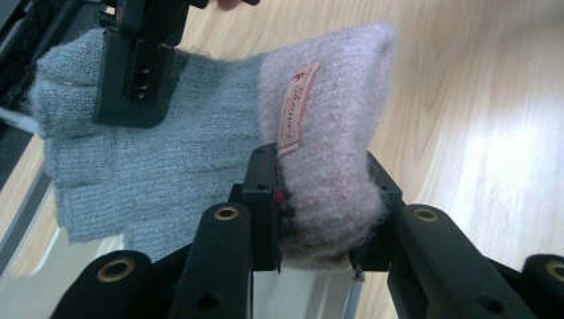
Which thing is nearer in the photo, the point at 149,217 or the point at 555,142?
the point at 149,217

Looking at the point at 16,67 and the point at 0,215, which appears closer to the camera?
the point at 0,215

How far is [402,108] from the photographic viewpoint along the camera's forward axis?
26.5 centimetres

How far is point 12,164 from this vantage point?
1.271 meters

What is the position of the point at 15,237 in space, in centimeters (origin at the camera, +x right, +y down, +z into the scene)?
(-21.0, 6.1, 22.6)

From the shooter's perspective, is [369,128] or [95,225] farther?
[95,225]

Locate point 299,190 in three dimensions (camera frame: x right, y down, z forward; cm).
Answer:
(0.5, 0.9, 8.6)

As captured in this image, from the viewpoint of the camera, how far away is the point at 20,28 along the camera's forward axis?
1.574 m

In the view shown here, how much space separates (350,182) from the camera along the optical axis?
7.7 centimetres

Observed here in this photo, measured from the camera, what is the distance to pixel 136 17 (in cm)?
9.7

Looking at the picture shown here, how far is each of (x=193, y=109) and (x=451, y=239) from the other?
0.349 ft

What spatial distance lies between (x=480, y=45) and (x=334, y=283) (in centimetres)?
25.2

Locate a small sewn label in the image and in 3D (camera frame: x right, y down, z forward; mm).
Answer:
[297,105], at (5, -18, 93)

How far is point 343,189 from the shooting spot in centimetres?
7.7

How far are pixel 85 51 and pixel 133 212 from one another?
0.065 metres

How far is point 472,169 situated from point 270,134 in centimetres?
20.6

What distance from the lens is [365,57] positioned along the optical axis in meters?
0.087

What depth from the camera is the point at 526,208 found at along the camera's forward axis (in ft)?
0.704
